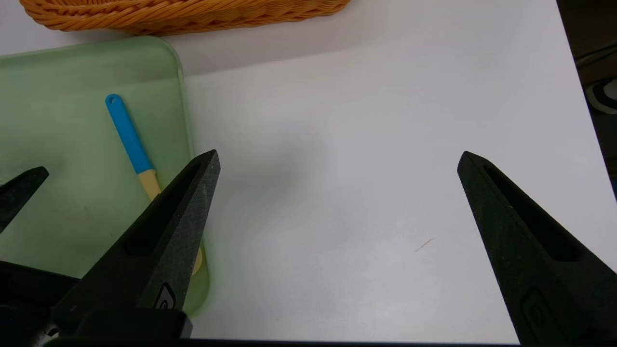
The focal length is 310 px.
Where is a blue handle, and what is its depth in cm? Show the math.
Location: (142, 165)
Edge pixels: (109, 95), (145, 170)
Size in the image = √((145 - 109)² + (170 - 95)²) = 83 px
Real size ≈ 8.0 cm
Distance from the camera = focal length × real size / size in the image = 310 × 8.0 / 83 = 29.9 cm
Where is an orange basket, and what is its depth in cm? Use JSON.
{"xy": [144, 17], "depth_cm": 23.2}
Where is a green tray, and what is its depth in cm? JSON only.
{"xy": [59, 135], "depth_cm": 29.6}
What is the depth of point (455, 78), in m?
0.325
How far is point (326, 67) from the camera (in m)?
0.321
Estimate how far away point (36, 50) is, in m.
0.299
